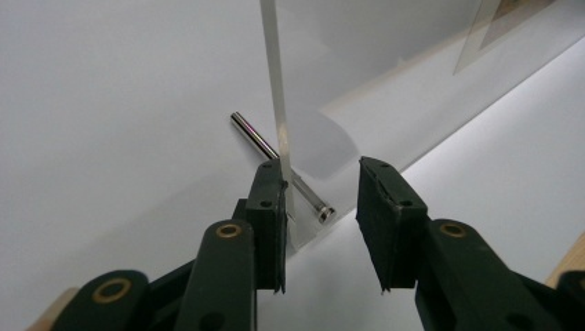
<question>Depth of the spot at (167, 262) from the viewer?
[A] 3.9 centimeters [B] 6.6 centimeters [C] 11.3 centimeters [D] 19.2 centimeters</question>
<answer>[C]</answer>
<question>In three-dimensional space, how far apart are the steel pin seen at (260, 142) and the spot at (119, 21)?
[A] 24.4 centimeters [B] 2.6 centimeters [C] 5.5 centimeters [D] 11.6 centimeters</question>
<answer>[D]</answer>
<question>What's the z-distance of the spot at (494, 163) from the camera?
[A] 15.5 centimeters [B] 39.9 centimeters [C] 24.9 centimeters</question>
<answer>[A]</answer>
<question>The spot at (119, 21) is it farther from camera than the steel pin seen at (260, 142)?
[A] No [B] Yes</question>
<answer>[B]</answer>
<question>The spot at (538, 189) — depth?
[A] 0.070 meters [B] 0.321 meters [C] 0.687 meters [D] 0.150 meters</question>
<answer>[D]</answer>
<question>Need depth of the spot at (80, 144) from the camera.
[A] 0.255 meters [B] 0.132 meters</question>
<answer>[B]</answer>
